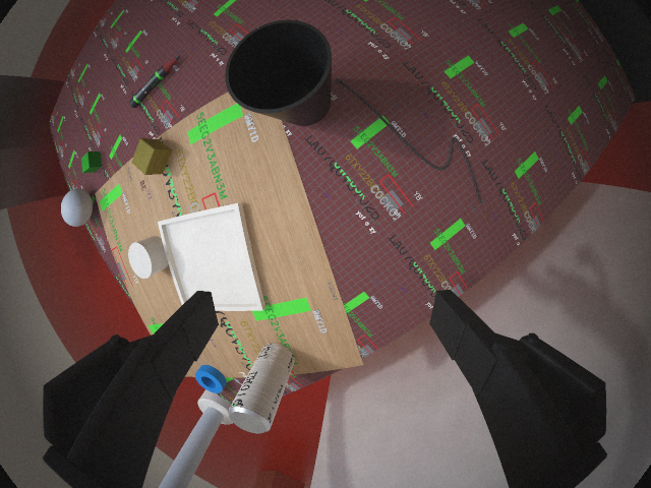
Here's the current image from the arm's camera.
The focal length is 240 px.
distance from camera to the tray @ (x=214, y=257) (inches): 12
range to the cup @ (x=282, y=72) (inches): 8
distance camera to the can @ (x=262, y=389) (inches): 10
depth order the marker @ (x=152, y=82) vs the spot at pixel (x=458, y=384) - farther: spot at pixel (x=458, y=384)
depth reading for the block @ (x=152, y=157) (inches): 10
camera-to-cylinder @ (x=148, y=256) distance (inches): 11
